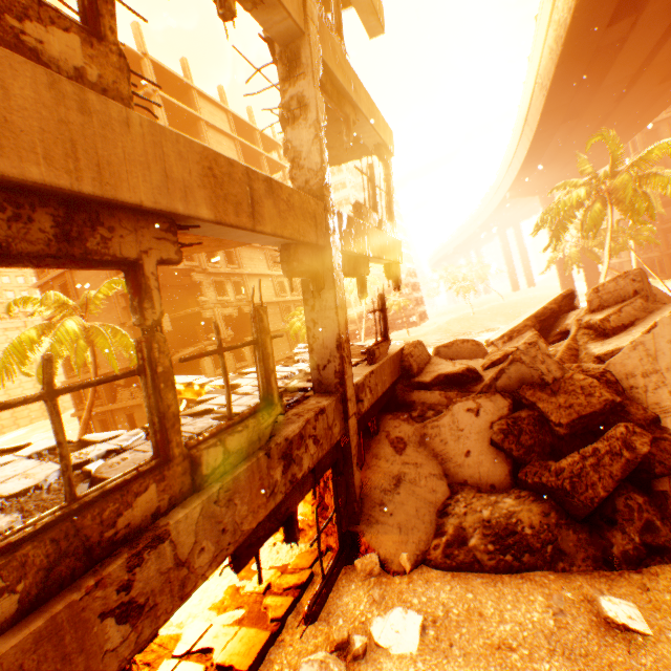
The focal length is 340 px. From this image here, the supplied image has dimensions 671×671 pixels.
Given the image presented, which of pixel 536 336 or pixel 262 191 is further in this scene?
pixel 536 336

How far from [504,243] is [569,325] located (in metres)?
62.9

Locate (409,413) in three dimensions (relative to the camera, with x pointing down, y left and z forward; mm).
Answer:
(1897, -1795, 8148)

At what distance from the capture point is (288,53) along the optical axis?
16.5 ft

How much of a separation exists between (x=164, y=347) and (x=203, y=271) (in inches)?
1137

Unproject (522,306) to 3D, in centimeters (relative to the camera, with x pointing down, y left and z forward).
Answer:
(-474, -3077, 5516)

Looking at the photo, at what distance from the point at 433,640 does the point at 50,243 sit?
547 cm

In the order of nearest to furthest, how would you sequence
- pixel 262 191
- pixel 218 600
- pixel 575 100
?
pixel 262 191 → pixel 218 600 → pixel 575 100

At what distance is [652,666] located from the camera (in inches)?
131

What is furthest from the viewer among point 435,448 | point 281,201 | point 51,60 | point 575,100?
point 575,100

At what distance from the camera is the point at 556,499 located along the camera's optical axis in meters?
4.80

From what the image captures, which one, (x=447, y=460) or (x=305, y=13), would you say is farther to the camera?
(x=447, y=460)

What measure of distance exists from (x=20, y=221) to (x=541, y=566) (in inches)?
256

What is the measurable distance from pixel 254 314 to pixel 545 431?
5.11m

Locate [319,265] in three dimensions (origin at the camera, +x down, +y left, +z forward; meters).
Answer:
(-1.07, 0.25, 5.14)

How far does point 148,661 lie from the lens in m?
4.55

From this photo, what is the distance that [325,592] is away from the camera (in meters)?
4.87

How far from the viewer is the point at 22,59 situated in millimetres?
1816

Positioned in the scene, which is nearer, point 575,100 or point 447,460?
point 447,460

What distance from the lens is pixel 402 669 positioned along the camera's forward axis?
3.72 meters

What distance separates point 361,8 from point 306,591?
40.8ft

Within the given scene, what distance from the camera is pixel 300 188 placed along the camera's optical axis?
5.23m

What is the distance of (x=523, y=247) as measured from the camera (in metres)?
66.1
